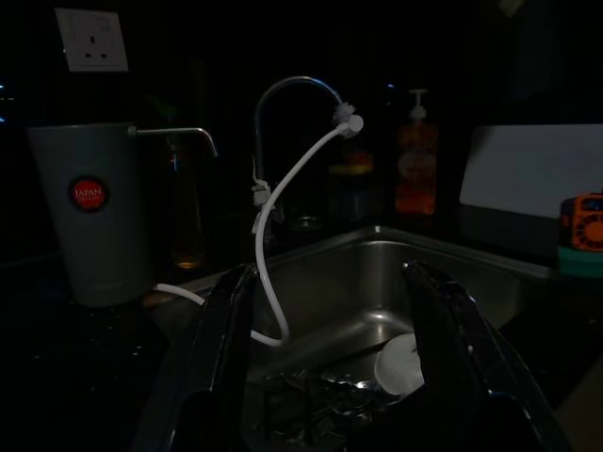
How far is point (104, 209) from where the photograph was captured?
47.4 centimetres

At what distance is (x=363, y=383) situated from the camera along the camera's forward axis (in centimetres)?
66.4

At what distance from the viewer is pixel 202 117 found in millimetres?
669

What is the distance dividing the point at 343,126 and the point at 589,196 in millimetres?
388

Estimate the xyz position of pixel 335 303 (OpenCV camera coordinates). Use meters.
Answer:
(0.064, 0.165, 0.784)

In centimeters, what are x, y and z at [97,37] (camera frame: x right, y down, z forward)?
(-30.1, -27.1, 55.0)

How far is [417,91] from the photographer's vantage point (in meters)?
0.80

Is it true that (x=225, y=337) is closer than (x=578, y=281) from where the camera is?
Yes

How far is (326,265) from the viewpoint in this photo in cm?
75.6

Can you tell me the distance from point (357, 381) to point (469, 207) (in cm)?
49.9

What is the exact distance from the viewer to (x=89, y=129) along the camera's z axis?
444mm

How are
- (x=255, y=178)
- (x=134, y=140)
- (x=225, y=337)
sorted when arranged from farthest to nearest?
(x=255, y=178) → (x=134, y=140) → (x=225, y=337)

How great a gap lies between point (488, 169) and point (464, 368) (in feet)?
3.08

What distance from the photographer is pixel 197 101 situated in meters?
0.66

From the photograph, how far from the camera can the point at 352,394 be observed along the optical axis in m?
0.64

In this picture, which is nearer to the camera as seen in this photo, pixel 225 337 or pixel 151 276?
pixel 225 337

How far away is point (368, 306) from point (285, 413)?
0.30 metres

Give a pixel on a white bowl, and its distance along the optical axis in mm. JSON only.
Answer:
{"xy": [401, 365], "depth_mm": 649}
